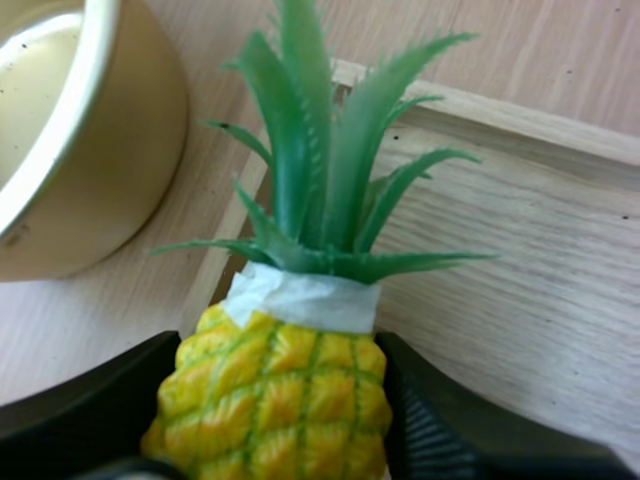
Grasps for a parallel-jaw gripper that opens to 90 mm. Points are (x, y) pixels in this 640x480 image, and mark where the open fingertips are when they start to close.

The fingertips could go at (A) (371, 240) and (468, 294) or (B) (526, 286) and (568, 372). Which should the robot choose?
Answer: A

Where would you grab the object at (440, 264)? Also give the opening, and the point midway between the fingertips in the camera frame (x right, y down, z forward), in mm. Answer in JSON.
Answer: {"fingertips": [[359, 288], [481, 242]], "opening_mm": 40, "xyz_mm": [30, 7, 123]}

